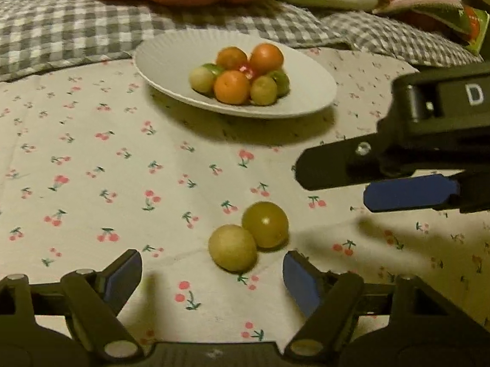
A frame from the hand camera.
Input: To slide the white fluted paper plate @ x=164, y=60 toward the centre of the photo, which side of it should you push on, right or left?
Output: left
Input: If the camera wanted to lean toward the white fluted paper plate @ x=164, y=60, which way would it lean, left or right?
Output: left
